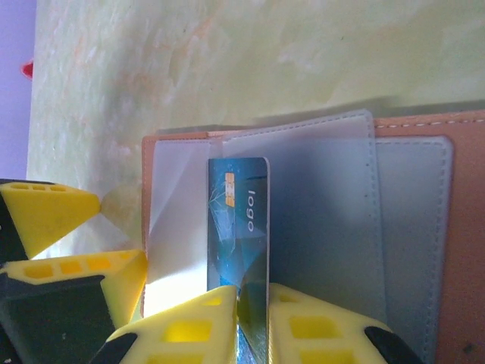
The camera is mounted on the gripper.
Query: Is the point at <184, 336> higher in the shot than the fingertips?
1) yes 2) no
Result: 2
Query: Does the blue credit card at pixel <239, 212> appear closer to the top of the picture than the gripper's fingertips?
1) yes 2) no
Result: 1
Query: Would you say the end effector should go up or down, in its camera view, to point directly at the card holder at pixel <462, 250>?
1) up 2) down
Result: 1
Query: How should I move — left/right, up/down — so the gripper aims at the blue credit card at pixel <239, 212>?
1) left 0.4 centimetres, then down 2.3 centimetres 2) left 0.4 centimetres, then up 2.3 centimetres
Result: 2
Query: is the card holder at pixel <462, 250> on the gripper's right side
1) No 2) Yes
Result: 2
